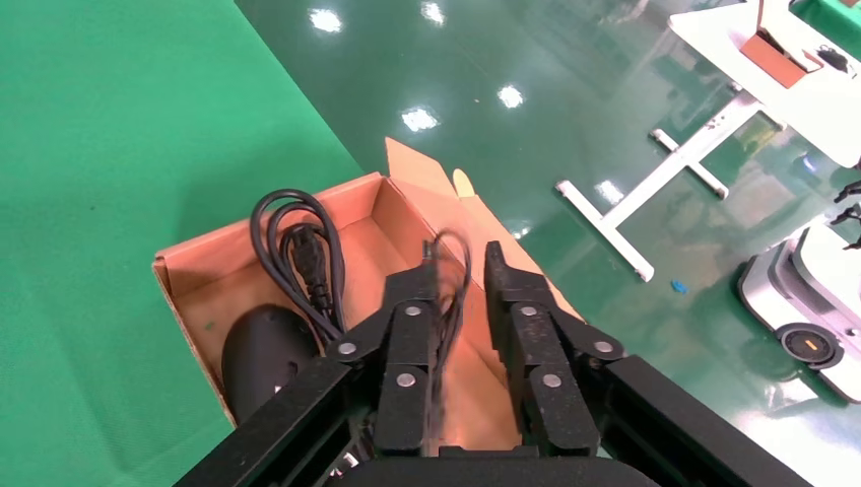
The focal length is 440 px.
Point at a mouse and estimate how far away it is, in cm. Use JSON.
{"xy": [265, 356], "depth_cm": 26.6}
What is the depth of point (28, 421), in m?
0.238
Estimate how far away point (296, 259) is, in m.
0.306
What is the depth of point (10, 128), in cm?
32.8
